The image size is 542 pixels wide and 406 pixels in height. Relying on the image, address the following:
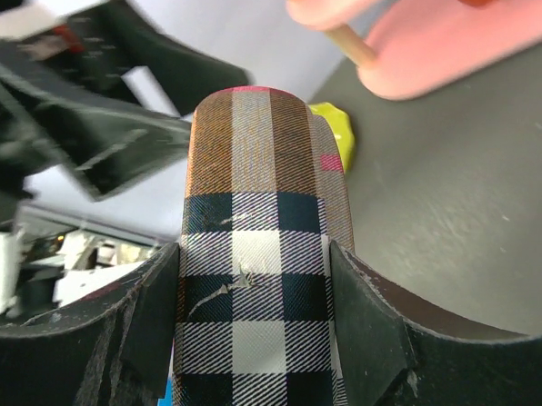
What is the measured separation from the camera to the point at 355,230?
518mm

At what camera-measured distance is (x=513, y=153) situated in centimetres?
39.5

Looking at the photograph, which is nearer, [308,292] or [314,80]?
[308,292]

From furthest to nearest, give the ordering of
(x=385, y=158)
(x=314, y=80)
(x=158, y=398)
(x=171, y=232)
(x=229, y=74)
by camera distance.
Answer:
1. (x=171, y=232)
2. (x=314, y=80)
3. (x=385, y=158)
4. (x=229, y=74)
5. (x=158, y=398)

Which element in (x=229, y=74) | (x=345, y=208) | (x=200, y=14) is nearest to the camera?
(x=345, y=208)

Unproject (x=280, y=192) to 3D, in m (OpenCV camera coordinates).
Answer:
(0.004, -0.004, 0.147)

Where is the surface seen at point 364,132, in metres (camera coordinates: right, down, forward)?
(0.146, -0.111, 0.560)

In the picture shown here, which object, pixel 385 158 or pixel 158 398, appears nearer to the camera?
pixel 158 398

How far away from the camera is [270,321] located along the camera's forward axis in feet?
0.41

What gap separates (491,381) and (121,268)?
52.8cm

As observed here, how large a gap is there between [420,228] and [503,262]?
0.324 feet

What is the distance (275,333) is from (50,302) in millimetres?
476

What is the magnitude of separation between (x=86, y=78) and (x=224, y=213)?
0.597 feet

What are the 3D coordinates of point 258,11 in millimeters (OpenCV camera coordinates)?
(-21, -327, 601)

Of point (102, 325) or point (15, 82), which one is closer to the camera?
point (102, 325)

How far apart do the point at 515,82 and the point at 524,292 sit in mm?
242

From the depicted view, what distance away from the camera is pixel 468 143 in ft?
1.42

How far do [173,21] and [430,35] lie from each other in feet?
1.29

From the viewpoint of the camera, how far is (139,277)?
0.10m

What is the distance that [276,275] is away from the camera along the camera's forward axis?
0.13m

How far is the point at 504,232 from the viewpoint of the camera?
0.38 m

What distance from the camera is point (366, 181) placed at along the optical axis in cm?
52.9

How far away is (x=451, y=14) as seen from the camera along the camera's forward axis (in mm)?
476
